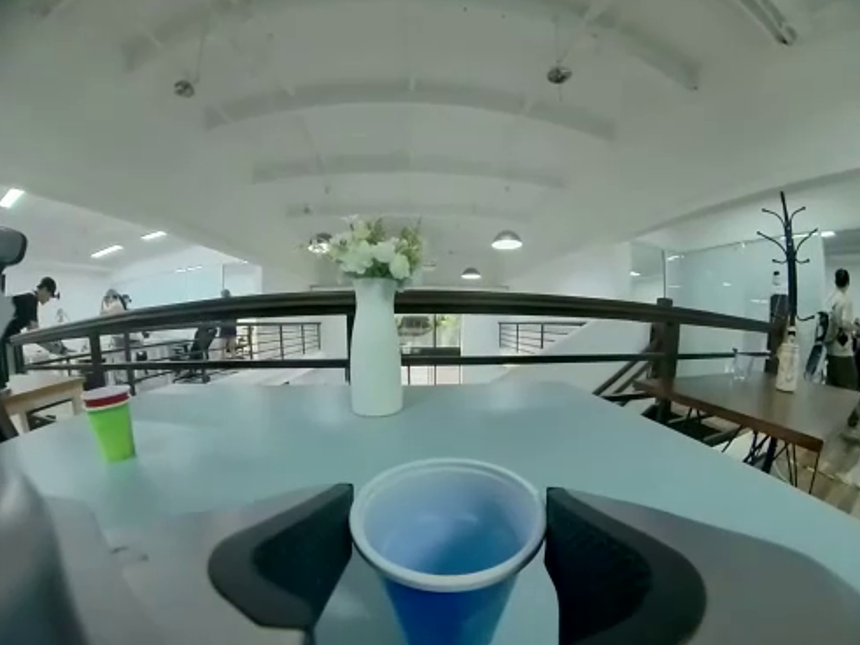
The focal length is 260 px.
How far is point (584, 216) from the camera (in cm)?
404.6
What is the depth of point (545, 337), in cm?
612.2
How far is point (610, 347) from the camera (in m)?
2.70
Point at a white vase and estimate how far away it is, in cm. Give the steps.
Location: (373, 351)
Edge pixels: (351, 347), (398, 347)
Apparent size = 398 - 351 = 47 px
Real size ≈ 8.8 cm
Distance = focal length × real size / apparent size = 260 × 8.8 / 47 = 48.7 cm
